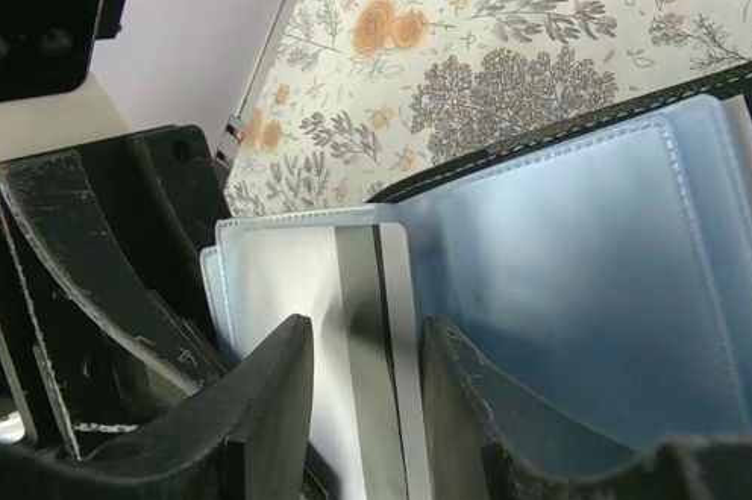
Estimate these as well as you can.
Query: Relative to the gripper, how far over to the left or right is the wallet at 628,244?
Result: It comes to 4.8 cm to the right.
Query: How far away from the viewer does the wallet at 628,244 sit?
Result: It's 11.9 cm away.
